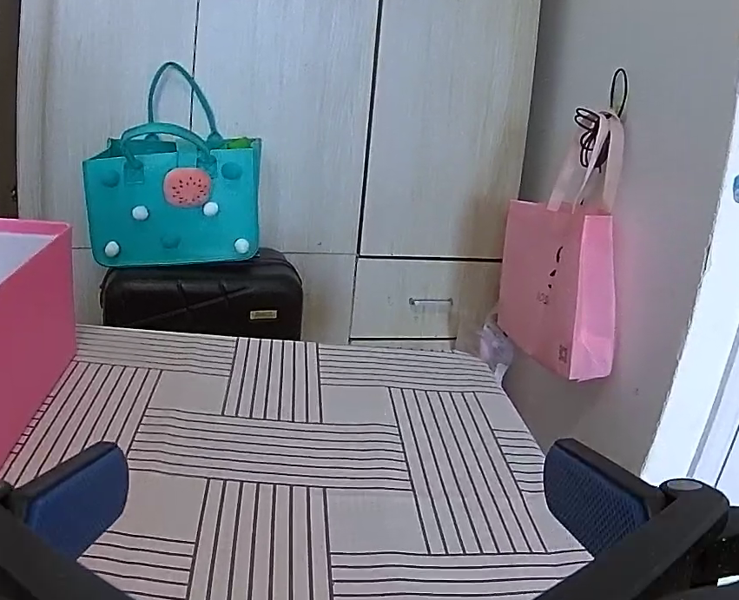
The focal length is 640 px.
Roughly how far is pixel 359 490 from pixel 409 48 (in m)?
1.048

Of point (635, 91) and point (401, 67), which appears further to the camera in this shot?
point (401, 67)

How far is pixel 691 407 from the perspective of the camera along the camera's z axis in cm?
84.4

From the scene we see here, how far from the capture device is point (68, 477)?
0.101m

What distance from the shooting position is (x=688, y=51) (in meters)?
0.800

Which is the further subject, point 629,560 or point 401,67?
point 401,67

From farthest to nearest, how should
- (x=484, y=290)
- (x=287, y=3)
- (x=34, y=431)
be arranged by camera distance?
(x=484, y=290)
(x=287, y=3)
(x=34, y=431)

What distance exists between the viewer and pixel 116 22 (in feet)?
3.565

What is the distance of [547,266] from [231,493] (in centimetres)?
83.8

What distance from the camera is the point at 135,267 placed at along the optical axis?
3.569 feet

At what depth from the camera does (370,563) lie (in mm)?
328

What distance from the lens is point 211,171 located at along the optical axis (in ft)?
3.467

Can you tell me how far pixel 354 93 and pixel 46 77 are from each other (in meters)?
0.611

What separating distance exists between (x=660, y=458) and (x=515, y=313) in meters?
0.413

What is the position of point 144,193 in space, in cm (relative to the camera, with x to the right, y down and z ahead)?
(-37.7, -18.1, 103.7)

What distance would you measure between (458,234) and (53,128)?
0.872m

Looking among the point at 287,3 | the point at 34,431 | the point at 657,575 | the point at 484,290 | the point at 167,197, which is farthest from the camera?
the point at 484,290

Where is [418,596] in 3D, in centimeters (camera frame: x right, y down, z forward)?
(2.6, 15.1, 30.7)

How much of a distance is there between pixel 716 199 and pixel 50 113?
3.779ft

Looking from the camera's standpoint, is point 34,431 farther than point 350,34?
No

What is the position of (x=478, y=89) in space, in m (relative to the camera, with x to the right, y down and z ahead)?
(0.229, -0.438, 1.290)

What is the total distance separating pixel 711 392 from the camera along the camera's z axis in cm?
83.6

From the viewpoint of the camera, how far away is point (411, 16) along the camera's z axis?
120.9cm
